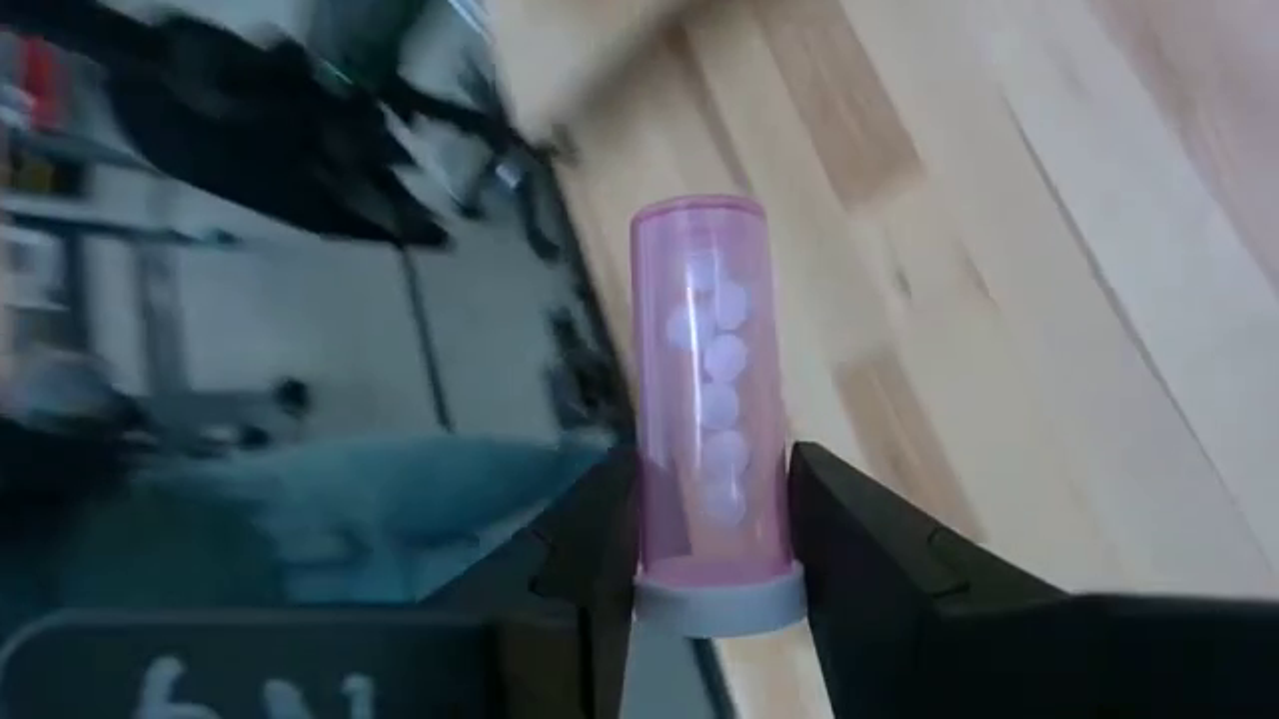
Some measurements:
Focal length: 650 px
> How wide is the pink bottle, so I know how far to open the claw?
22 millimetres
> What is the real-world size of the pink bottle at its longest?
65 millimetres
